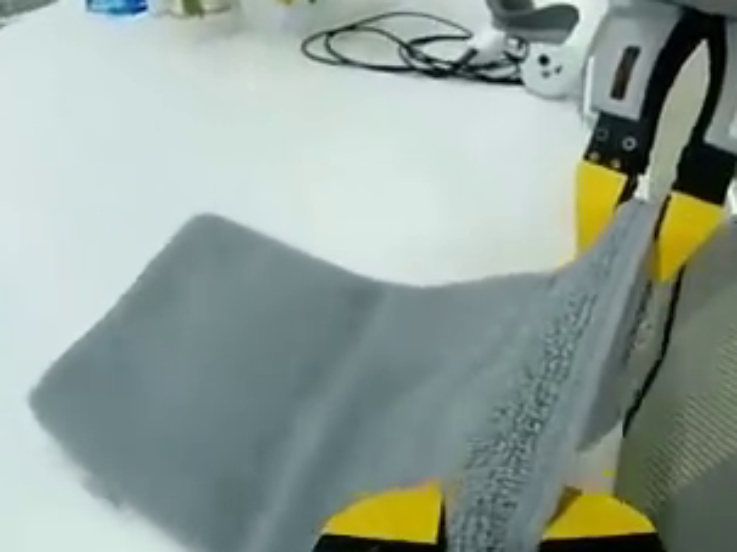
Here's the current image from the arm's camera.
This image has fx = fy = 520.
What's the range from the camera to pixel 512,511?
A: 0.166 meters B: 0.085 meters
B
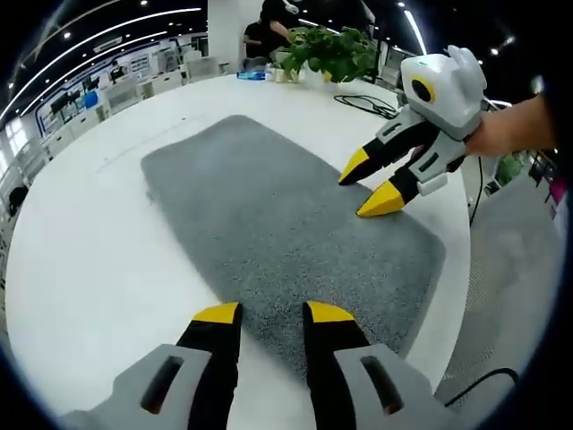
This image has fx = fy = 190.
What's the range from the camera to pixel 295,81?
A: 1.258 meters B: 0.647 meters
B
